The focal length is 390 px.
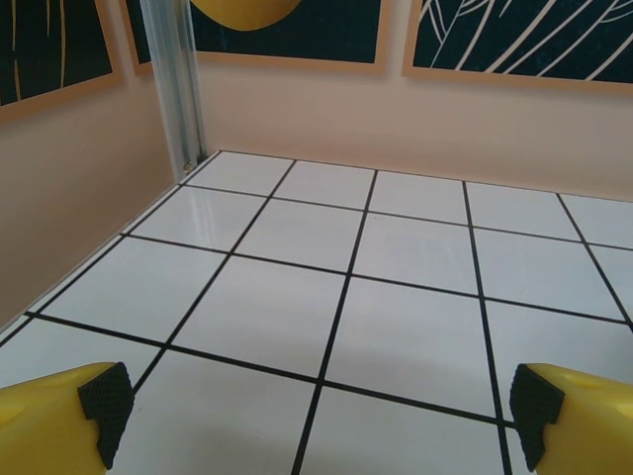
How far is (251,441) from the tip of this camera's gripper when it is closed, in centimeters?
12.8

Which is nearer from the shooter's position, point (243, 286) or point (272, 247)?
point (243, 286)

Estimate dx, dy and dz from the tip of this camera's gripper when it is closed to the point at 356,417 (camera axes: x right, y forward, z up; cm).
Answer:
(2.1, 11.5, -6.1)

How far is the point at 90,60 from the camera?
1.191 feet

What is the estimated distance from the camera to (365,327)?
26.3cm

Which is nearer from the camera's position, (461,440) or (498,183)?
(461,440)

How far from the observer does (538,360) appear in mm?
243

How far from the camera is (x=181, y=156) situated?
506 millimetres

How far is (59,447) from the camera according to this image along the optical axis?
0.070 m

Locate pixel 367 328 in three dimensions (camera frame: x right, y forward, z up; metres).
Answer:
(0.035, 0.262, -0.059)

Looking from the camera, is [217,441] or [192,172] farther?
[192,172]

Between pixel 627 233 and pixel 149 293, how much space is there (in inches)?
16.80

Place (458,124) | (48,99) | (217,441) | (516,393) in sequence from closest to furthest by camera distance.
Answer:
(516,393) → (217,441) → (48,99) → (458,124)

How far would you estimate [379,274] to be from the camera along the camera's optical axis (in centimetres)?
30.8

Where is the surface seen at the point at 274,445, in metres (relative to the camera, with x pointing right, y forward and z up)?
(-0.020, 0.196, -0.104)

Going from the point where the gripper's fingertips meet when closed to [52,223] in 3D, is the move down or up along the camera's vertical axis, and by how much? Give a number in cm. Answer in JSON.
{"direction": "up", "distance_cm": 4.8}

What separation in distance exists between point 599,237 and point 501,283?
138 millimetres

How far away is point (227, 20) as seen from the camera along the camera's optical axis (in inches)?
17.47

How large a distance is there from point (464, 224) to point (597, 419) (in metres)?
0.324

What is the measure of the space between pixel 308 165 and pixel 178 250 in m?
0.205

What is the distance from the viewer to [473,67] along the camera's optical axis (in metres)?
0.411

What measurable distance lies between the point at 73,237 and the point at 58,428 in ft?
1.122

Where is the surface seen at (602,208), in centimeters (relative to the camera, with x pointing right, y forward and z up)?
(30.1, 40.5, 3.3)

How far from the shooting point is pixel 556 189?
0.454m

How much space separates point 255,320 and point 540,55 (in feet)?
1.253

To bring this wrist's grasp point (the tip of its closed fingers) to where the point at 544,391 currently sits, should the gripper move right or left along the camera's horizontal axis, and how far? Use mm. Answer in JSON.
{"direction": "right", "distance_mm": 47}

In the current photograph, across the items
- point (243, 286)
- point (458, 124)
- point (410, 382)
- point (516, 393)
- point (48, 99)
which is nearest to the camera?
point (516, 393)
